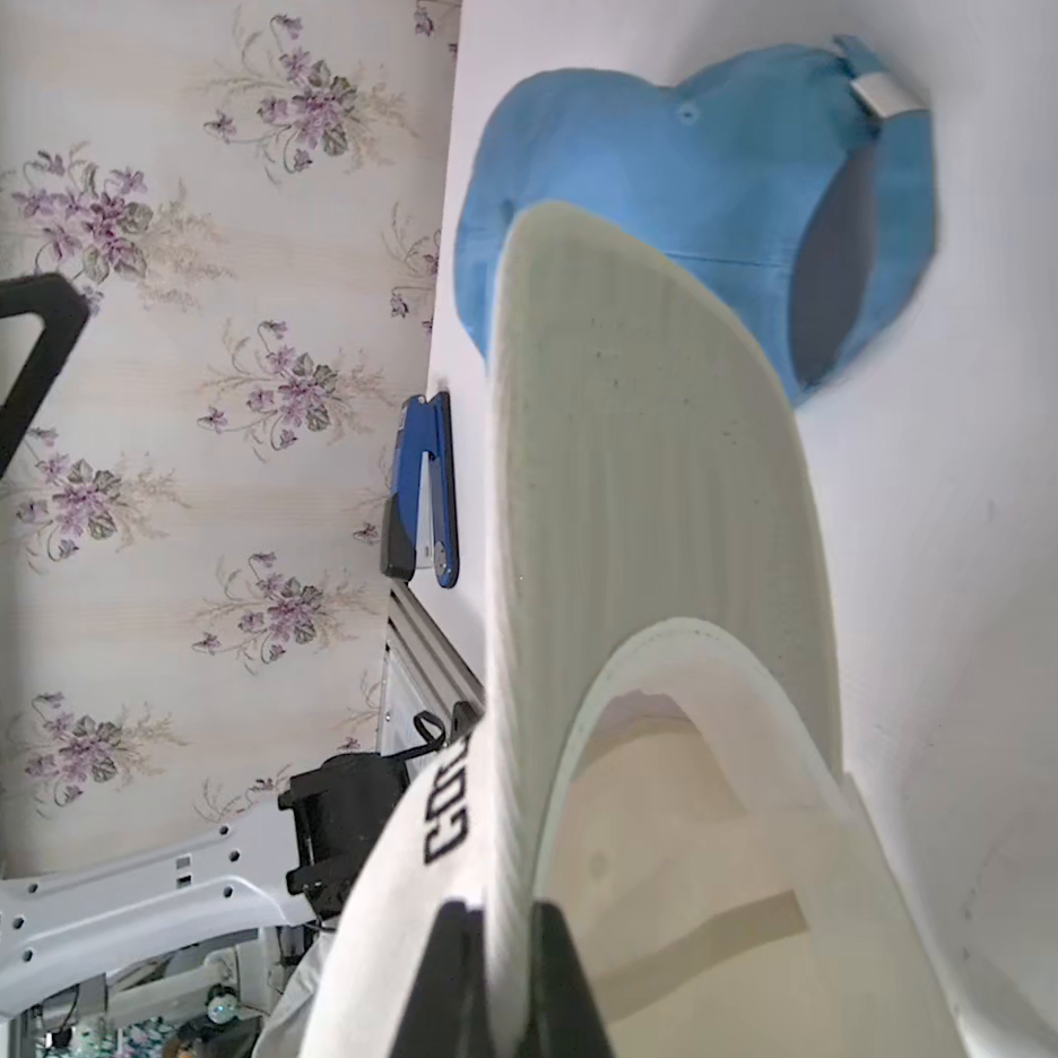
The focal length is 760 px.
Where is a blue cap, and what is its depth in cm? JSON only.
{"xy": [766, 171], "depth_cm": 23.7}
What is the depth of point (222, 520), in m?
0.73
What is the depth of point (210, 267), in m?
0.66
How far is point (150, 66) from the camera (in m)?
0.60
